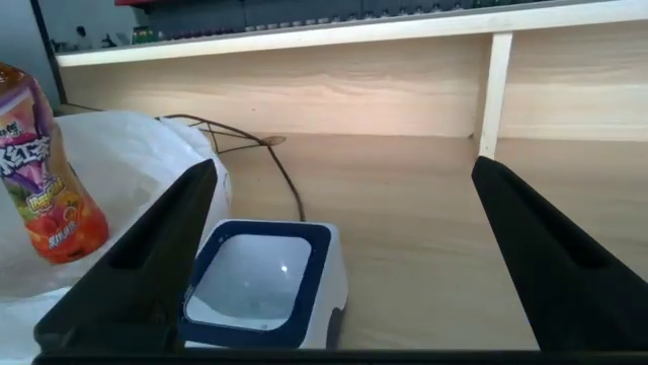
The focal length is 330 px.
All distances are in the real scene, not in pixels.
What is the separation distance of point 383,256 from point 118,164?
0.341 meters

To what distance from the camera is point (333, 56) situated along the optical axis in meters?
0.518

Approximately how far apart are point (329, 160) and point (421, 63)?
19.3cm

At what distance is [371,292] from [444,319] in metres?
0.058

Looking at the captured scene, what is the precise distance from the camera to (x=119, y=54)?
21.61 inches

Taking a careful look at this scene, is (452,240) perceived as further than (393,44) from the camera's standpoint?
No

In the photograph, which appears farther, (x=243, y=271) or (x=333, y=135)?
(x=333, y=135)

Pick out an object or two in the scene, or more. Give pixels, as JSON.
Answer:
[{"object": "blue-rimmed window", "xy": [265, 284]}]

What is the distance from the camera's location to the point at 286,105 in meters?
0.592

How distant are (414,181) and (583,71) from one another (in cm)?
25.1

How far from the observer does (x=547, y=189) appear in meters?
0.358

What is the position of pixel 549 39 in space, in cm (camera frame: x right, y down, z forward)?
(27.7, -17.6, 40.4)

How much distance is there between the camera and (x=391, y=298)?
0.258m

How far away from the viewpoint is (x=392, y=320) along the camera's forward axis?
240 mm

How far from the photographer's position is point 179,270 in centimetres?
8.9

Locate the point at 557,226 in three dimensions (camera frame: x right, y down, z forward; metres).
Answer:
(0.060, 0.011, 0.084)

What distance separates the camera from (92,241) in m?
0.355

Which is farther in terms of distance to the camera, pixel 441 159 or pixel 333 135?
pixel 333 135
